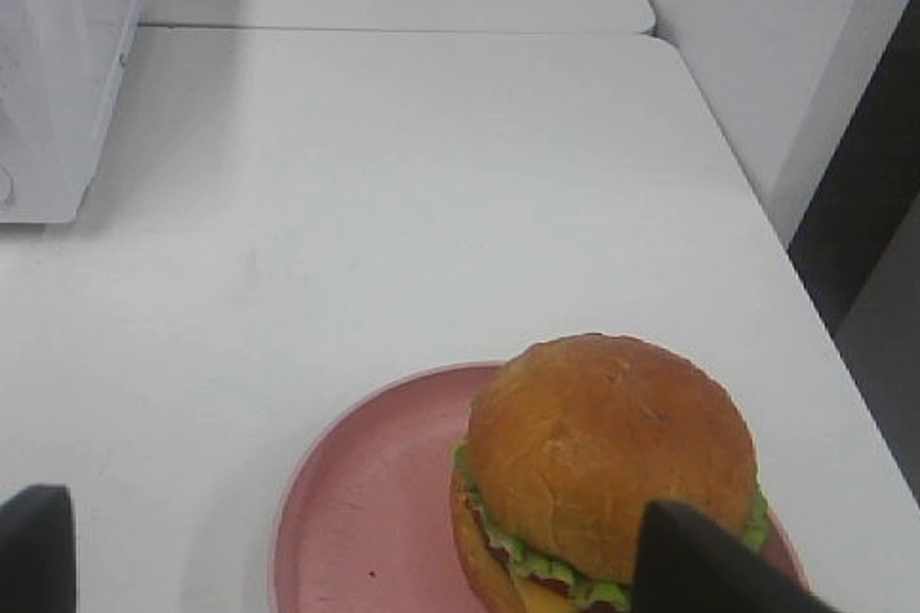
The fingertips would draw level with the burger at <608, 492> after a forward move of 169 millimeters.
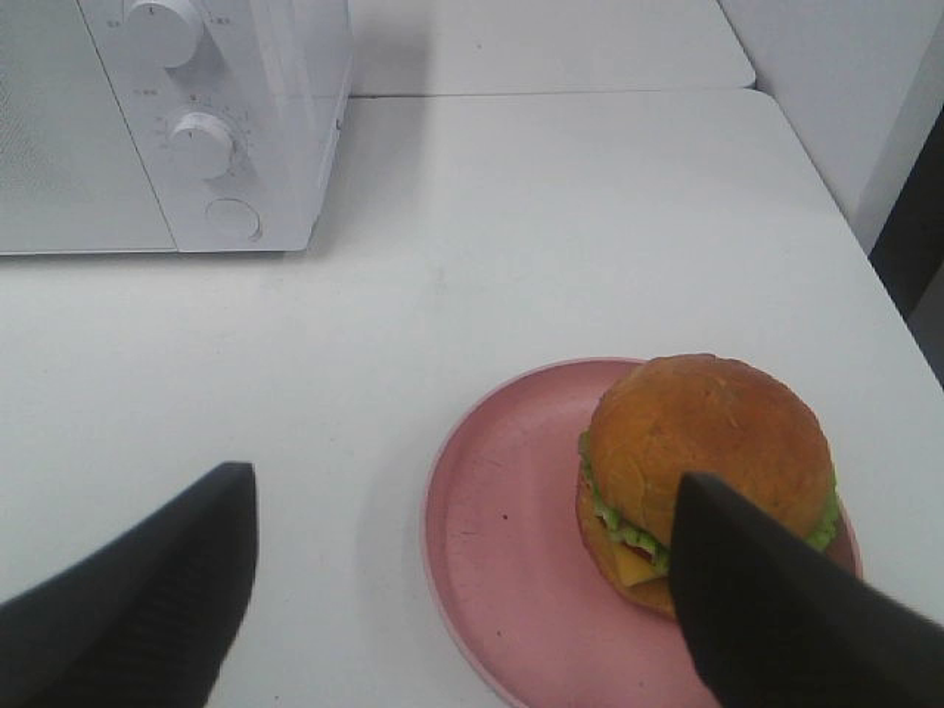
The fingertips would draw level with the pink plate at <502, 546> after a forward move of 186 millimeters.
